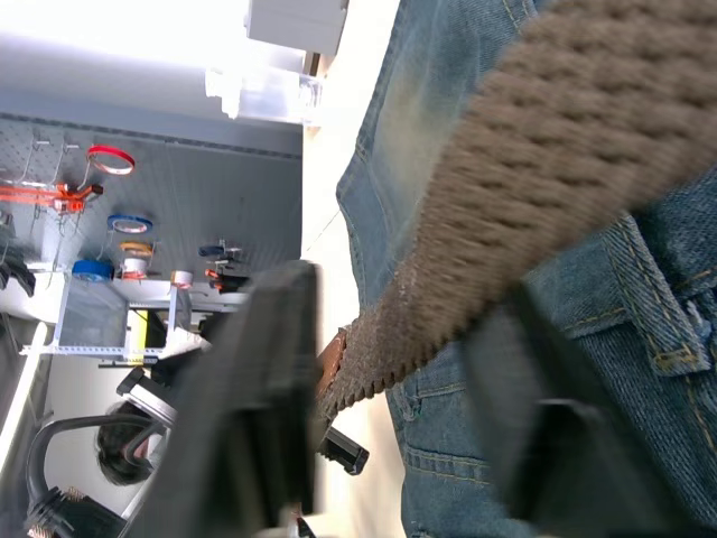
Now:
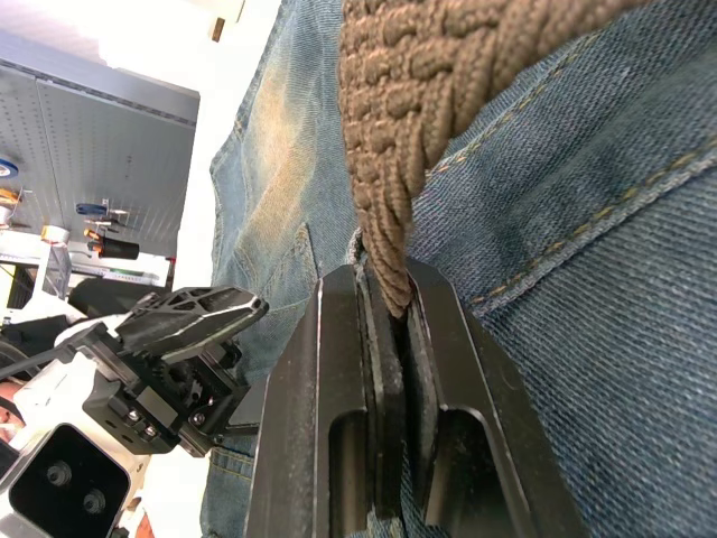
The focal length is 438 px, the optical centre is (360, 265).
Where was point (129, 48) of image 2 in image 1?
[249, 98]
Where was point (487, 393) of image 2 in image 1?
on the gripper
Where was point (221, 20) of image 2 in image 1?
[316, 55]
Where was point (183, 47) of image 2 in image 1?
[293, 88]
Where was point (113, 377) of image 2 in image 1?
hidden
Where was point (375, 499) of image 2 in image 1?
on the gripper
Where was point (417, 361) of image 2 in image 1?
on the gripper
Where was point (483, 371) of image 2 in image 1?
on the gripper
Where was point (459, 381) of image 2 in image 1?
on the gripper
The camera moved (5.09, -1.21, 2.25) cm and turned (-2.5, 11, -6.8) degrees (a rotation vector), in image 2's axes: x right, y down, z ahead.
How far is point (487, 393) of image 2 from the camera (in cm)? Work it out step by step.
Same point in image 1: it moves with the camera, so can't triangulate
Depth by eye ≈ 5.9 cm
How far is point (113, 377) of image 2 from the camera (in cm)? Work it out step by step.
Same point in image 1: hidden, so can't triangulate
Depth by eye ≈ 18.3 cm
